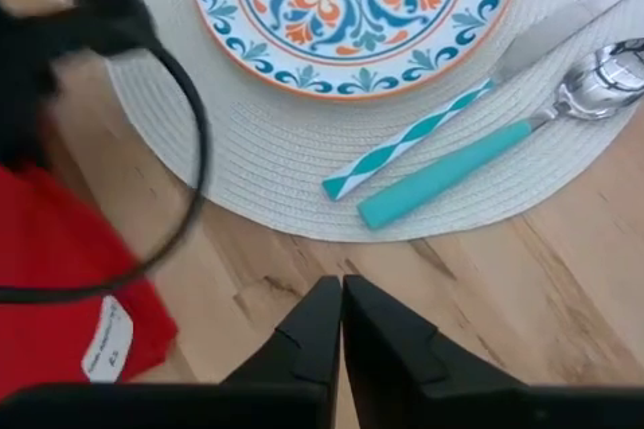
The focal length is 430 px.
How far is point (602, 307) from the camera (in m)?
0.24
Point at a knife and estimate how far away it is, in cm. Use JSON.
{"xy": [538, 41], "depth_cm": 26.1}
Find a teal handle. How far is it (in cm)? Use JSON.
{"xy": [394, 202], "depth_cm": 24.8}
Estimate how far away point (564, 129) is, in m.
0.26
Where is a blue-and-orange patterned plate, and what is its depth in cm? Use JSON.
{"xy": [343, 35], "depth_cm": 27.0}
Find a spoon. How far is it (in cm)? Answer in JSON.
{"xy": [609, 80], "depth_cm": 23.8}
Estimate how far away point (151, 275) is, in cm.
27.2
